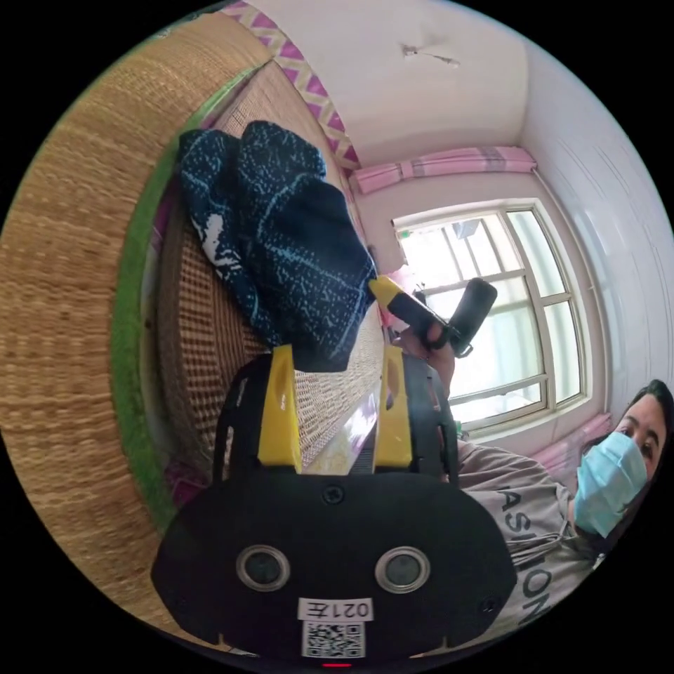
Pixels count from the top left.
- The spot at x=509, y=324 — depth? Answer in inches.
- 58.1 inches
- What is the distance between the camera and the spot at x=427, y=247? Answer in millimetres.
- 1727 millimetres
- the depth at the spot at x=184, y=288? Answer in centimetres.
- 9.9 centimetres
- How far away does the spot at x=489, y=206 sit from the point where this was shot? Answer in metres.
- 1.397 metres
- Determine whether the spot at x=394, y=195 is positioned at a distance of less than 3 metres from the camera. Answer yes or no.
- Yes
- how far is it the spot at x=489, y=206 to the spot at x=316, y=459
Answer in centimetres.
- 248.3 centimetres
